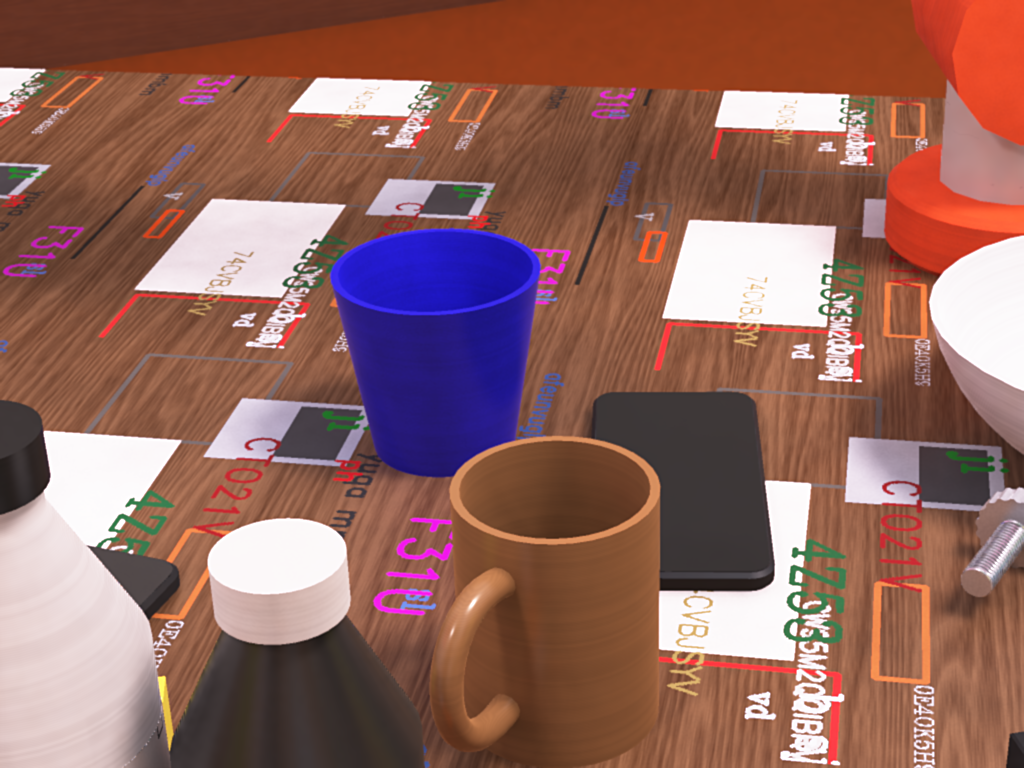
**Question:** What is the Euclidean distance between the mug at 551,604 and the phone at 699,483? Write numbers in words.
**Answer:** One hundred seventy-nine millimetres.

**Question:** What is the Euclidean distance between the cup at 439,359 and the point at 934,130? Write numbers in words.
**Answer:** Four hundred eighty-two millimetres.

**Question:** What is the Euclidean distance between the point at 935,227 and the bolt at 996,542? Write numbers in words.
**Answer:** Two hundred seventy millimetres.

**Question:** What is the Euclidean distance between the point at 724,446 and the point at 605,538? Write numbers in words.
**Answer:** Two hundred seven millimetres.

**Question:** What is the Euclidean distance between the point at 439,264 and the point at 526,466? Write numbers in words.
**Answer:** One hundred ninety-two millimetres.

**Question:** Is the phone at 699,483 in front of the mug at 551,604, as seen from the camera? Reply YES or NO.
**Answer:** NO.

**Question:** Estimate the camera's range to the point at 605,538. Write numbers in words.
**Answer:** Five hundred sixty-one millimetres.

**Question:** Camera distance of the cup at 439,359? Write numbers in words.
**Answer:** Seven hundred twenty-five millimetres.

